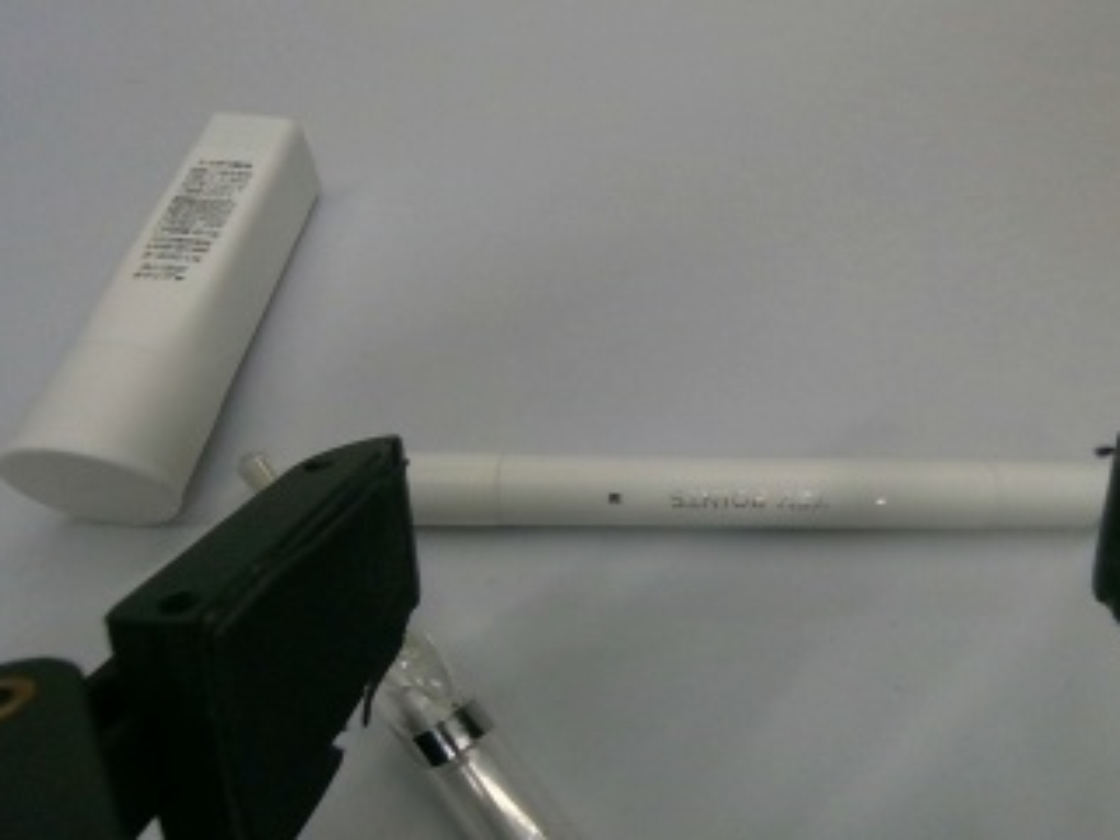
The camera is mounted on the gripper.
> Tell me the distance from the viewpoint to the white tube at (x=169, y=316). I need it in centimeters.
~13.2 centimeters.
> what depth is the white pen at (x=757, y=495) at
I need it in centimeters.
~14.0 centimeters.
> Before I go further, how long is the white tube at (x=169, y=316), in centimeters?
~8.8 centimeters.
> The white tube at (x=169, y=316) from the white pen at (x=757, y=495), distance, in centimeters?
~10.9 centimeters.
